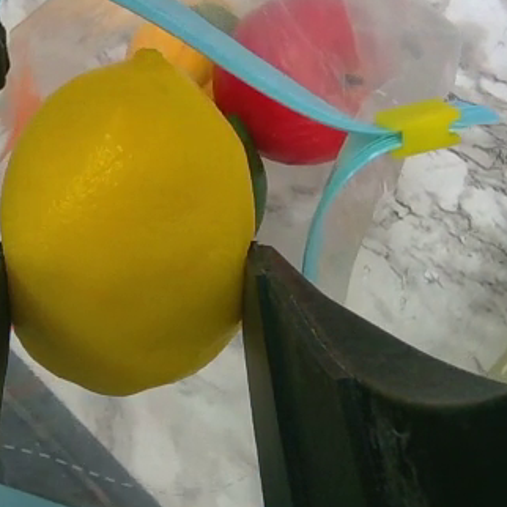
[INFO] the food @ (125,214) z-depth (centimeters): 13
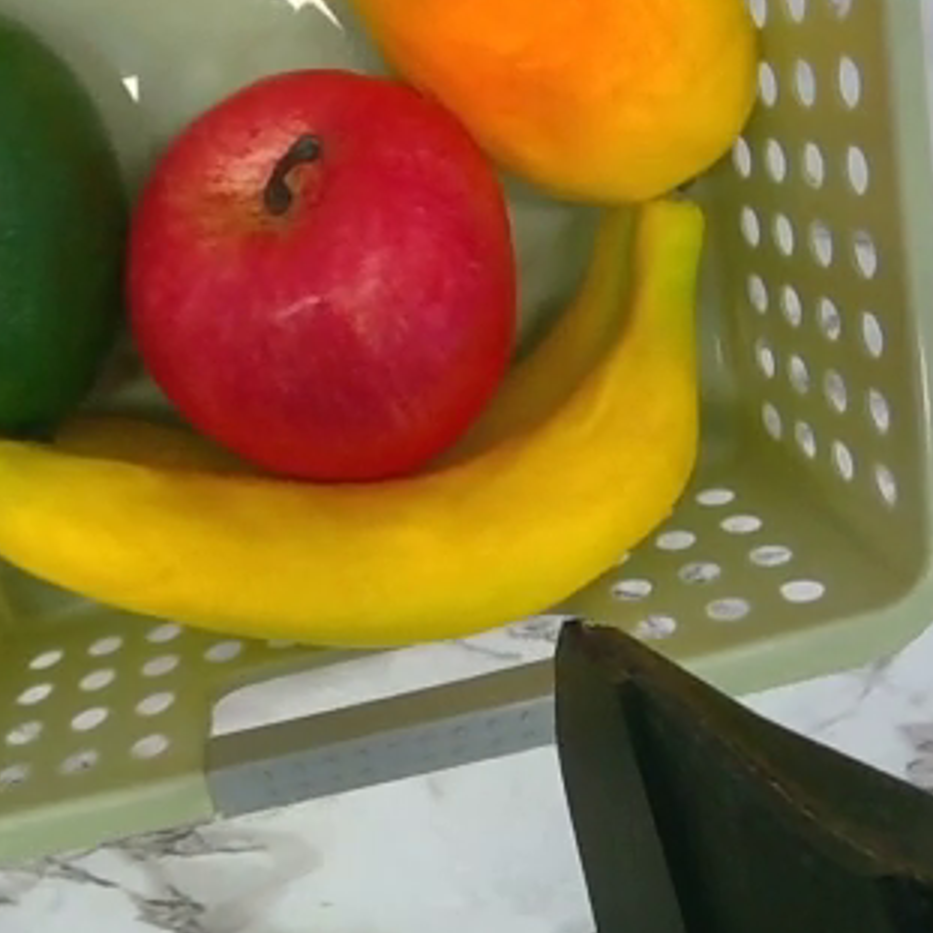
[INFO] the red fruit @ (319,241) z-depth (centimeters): 20
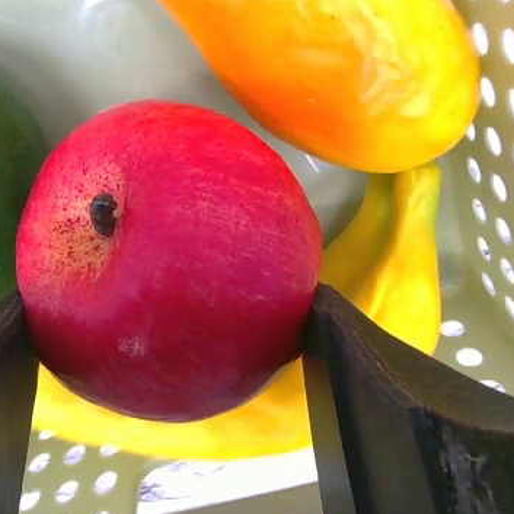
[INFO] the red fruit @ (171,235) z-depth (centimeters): 11
